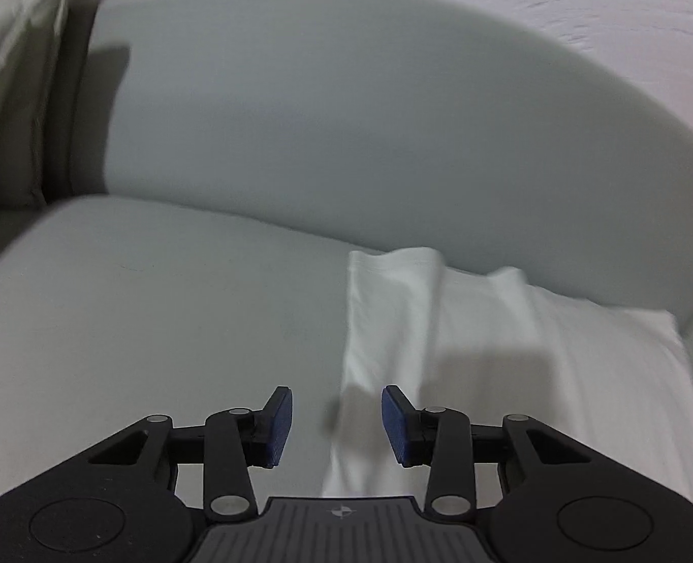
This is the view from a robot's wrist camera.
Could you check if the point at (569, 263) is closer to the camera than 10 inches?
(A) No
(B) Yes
(A)
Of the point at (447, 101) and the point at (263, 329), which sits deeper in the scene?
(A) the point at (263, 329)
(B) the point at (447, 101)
(B)
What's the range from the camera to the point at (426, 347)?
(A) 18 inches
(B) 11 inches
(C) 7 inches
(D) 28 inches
(B)
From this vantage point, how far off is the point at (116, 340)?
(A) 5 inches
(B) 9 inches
(B)
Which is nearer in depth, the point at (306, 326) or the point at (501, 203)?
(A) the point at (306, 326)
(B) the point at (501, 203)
(A)
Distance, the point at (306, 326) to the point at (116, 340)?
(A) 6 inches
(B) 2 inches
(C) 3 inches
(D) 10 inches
(A)
